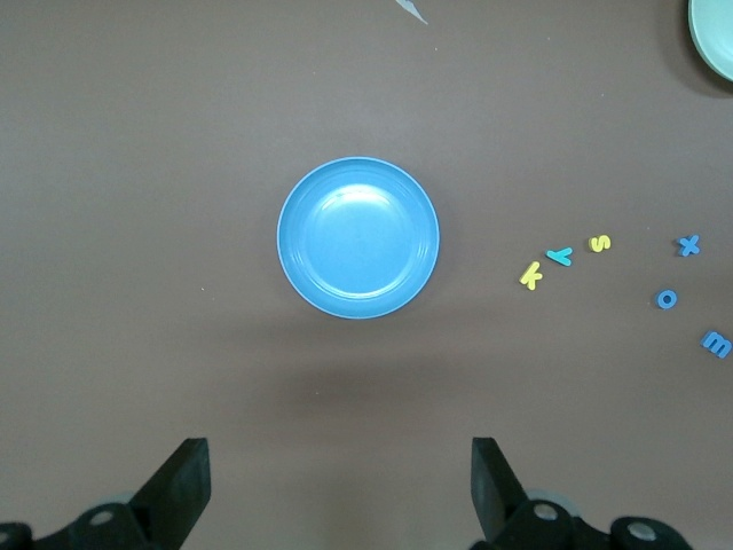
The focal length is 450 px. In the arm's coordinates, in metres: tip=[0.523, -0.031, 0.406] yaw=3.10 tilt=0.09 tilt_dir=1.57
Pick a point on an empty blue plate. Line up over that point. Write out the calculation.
Empty blue plate: pixel (357, 237)
Going straight down, the gripper lands at: (360, 272)
Offset right in the image ≈ -0.003 m
Offset up in the image ≈ 0.043 m
Image right, in the arm's axes = (cos(yaw), sin(yaw)) = (cos(3.10), sin(3.10)) = (-0.999, 0.042)
Image up, in the arm's axes = (-sin(yaw), cos(yaw)) = (-0.042, -0.999)
Move = offset right × image right + offset up × image up = -0.003 × (-0.999, 0.042) + 0.043 × (-0.042, -0.999) = (0.001, -0.043) m
Goal = tip + move = (0.523, -0.031) + (0.001, -0.043) = (0.524, -0.074) m
Distance to move = √(0.001² + (-0.043)²) = 0.043 m
Lined up before moving (within 0.02 m)? 0.043 ≥ 0.02, so no
